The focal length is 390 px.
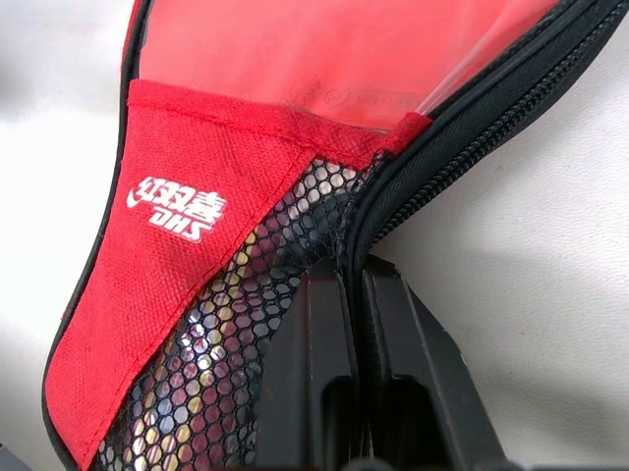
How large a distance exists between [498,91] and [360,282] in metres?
0.050

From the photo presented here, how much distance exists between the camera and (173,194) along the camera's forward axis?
11.7 centimetres

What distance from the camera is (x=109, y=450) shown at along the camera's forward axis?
0.340ft

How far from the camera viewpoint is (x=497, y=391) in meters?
0.097

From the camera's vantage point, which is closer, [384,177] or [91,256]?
[384,177]

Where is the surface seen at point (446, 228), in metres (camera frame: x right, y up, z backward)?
(0.036, 0.002, -0.104)

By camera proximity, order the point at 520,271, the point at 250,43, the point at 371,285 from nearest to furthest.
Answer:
the point at 371,285
the point at 520,271
the point at 250,43

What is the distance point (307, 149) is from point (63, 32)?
7.24 inches

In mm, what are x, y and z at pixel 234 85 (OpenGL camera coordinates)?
(-26, 50, -132)

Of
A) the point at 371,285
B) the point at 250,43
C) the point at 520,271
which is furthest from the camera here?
the point at 250,43

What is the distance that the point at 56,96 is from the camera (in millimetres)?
195

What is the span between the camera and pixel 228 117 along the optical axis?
0.120 metres

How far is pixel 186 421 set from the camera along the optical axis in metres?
0.093

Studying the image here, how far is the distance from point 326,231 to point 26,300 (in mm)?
153

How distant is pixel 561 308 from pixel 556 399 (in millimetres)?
22

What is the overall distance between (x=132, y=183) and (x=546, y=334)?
127mm

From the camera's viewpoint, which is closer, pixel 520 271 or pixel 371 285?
pixel 371 285

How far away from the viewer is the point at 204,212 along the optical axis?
11.1 centimetres

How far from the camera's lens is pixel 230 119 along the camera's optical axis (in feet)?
0.392

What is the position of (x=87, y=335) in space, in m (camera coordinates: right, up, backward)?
(-0.070, -0.032, -0.121)

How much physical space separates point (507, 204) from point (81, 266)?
0.530ft

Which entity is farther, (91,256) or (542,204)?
(91,256)

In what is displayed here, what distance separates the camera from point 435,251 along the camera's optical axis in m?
0.105
